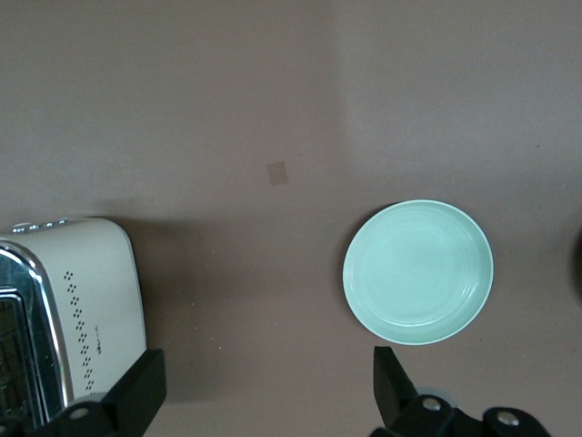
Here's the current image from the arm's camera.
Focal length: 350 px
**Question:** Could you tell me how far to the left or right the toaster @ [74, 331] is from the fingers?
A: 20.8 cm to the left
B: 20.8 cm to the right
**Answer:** A

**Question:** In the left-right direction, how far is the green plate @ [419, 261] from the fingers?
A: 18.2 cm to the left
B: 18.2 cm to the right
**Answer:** B

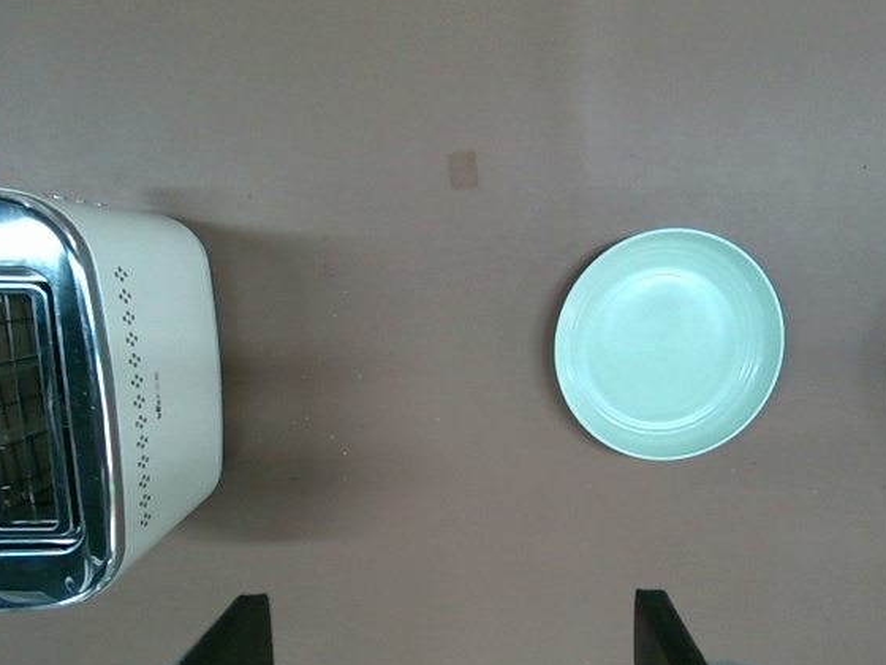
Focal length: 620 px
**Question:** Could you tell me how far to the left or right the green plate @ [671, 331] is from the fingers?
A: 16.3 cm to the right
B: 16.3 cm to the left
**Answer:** A

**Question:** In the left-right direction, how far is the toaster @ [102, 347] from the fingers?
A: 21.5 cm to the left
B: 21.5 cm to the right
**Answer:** A

